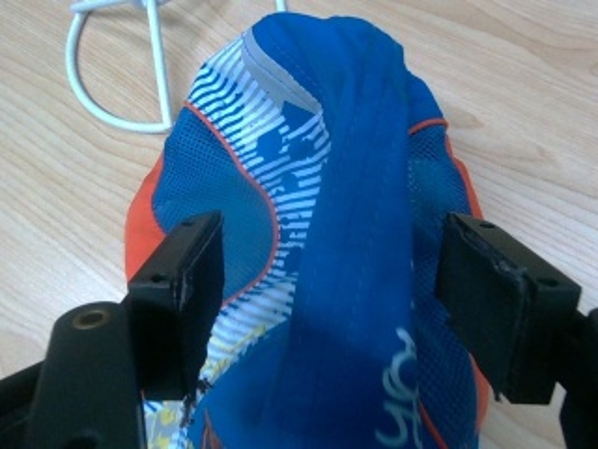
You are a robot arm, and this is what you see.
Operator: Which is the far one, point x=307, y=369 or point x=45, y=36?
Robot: The farther one is point x=45, y=36.
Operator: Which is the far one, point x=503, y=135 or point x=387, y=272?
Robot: The farther one is point x=503, y=135.
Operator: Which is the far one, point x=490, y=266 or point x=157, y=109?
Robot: The farther one is point x=157, y=109.
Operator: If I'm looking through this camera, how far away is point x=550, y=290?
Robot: It's 7 cm away.
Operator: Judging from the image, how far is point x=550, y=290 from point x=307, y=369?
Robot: About 5 cm apart.
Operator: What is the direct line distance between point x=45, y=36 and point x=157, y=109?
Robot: ~10 cm
